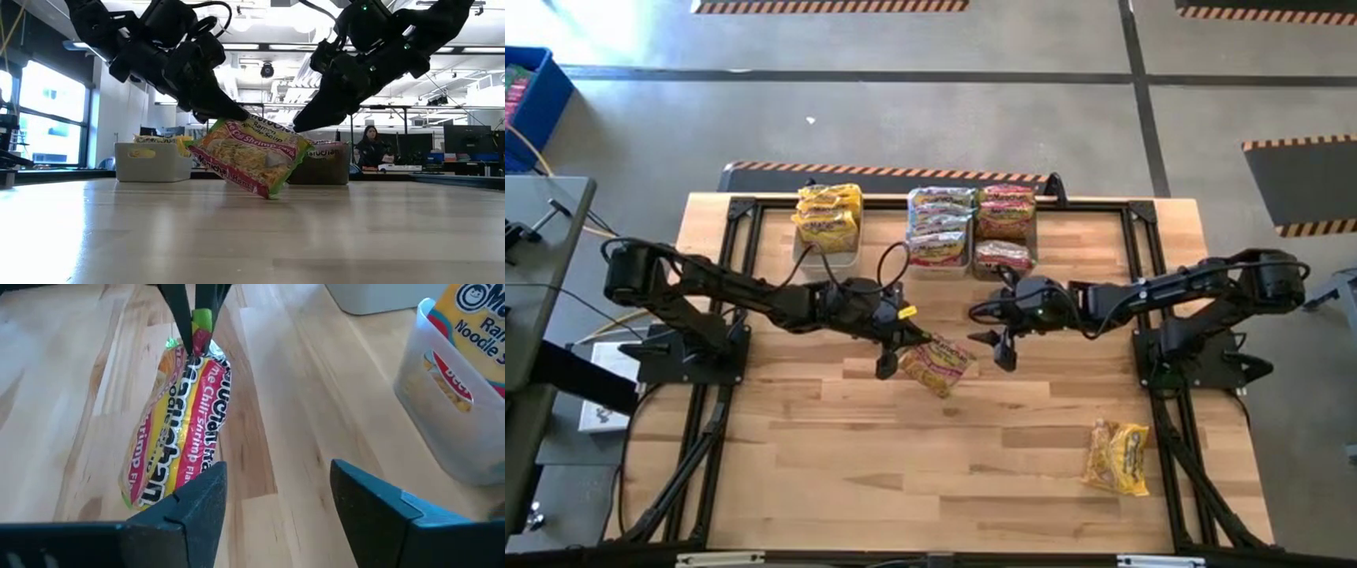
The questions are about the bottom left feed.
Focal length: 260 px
**Could you tell me how far to the left or right the pkt at <175, 430> is from the fingers?**
5.2 cm left

**Compute the up-down displacement of the pkt at <175, 430> from the gripper's pointing axis in the tool frame.**
0.8 cm up

**Given the gripper's current pointing direction, how far ahead of the fingertips is the pkt at <175, 430>?**
2.5 cm

